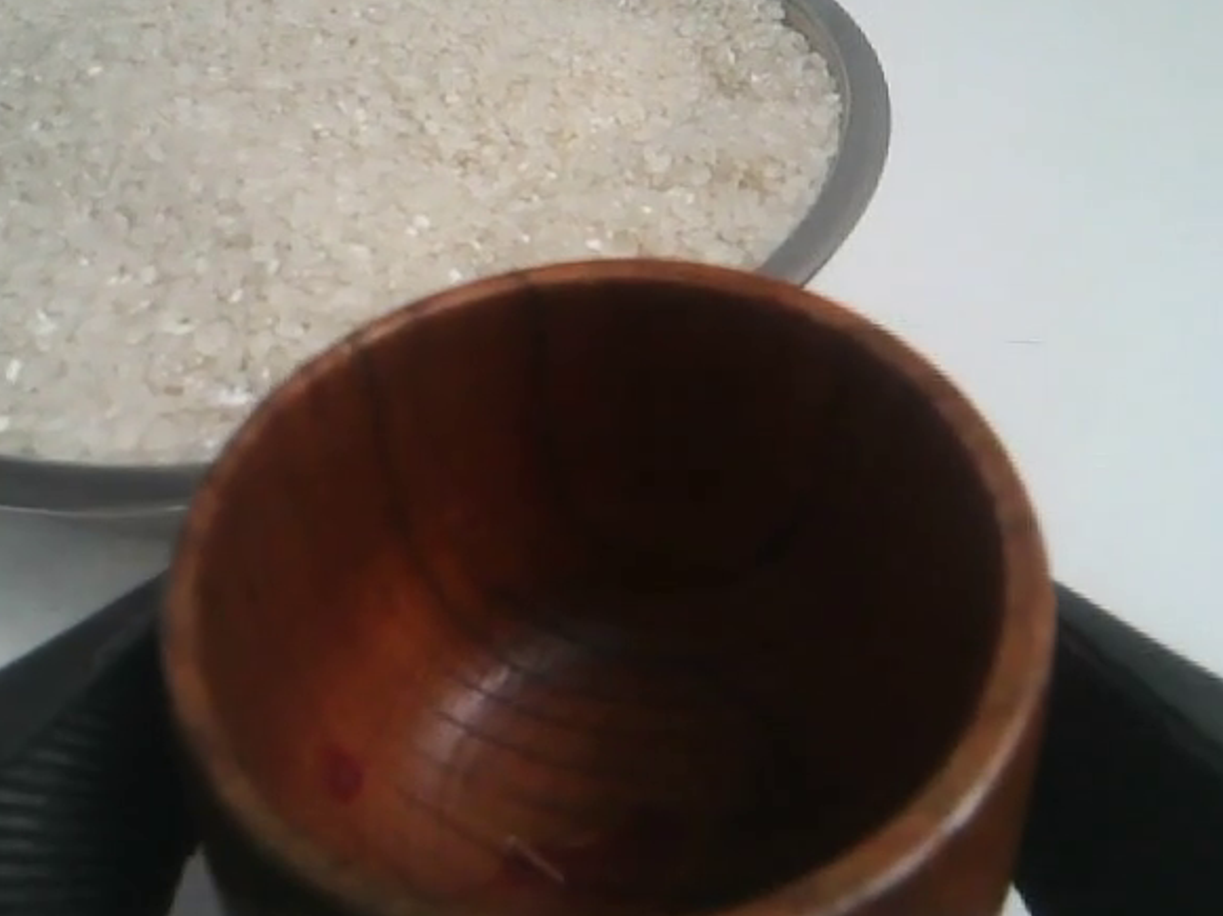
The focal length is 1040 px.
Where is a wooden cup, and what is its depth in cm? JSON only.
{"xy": [613, 605], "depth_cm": 12.5}
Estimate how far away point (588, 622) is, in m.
0.12
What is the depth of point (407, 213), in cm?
19.5
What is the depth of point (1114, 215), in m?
0.24
